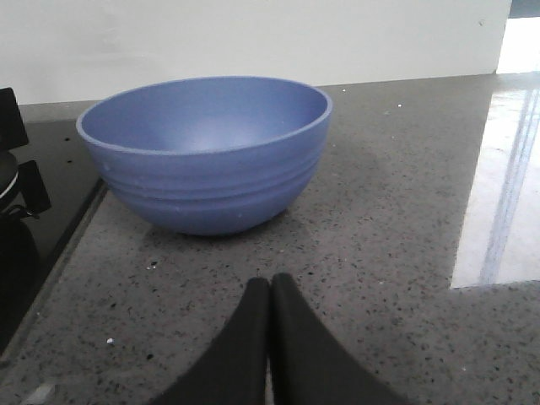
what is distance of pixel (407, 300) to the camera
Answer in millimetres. Roughly 204 mm
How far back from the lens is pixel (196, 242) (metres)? Roughly 0.255 m
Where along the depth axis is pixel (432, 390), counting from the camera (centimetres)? Roughly 16.2 cm
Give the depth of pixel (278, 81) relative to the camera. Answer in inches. Roughly 12.0 in
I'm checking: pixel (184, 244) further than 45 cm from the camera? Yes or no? No
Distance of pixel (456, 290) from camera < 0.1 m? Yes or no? No
